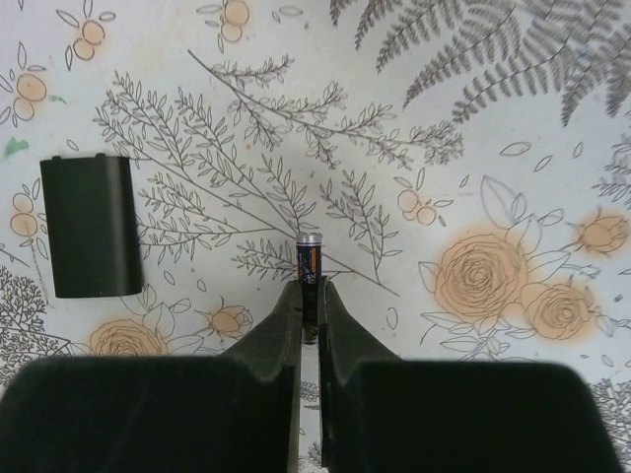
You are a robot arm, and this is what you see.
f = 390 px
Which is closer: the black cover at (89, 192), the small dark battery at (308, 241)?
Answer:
The small dark battery.
